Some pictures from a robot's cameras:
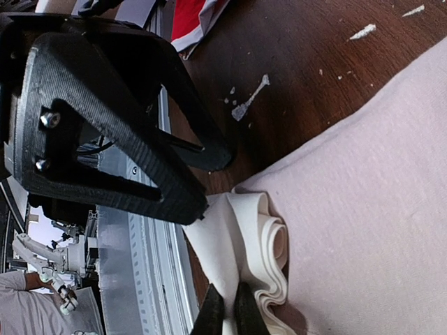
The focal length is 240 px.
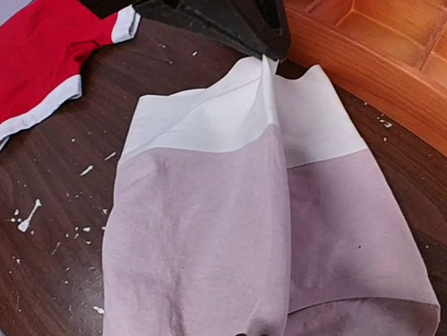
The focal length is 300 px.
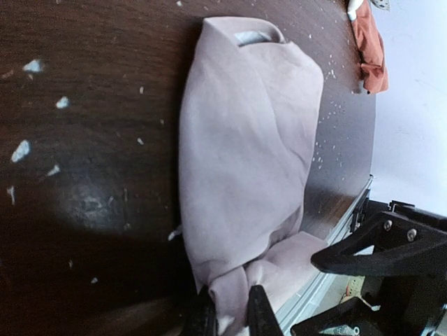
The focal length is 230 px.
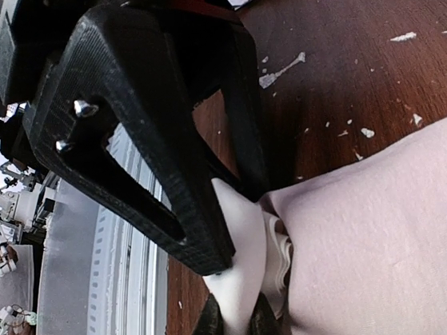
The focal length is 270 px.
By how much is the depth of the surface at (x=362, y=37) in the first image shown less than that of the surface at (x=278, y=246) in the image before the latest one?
4.4 cm
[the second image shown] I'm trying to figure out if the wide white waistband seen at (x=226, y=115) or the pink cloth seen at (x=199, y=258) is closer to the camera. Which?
the pink cloth
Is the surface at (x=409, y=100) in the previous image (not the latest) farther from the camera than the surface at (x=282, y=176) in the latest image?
yep
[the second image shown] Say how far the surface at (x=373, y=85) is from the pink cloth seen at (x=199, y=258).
about 15.8 cm
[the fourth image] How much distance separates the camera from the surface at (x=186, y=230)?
about 7.4 cm
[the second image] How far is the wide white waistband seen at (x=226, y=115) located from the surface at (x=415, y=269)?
about 15.7 cm
